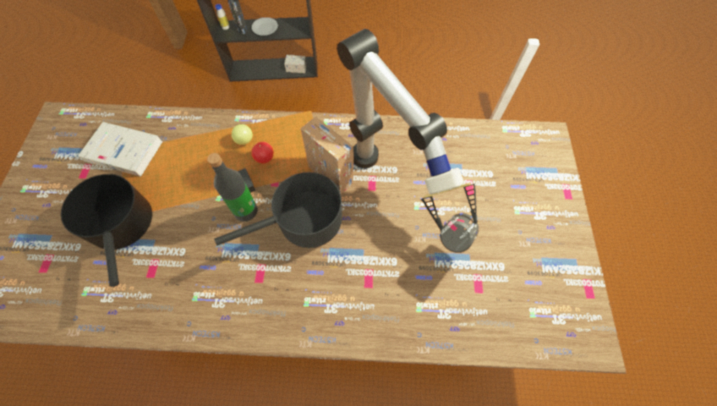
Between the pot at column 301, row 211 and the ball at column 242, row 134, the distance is 13.0 in.
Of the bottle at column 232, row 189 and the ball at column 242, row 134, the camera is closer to the bottle.
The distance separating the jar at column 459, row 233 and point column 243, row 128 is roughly 30.3 in.
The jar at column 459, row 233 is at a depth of 38.0 in.
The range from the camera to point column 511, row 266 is 44.4 in.
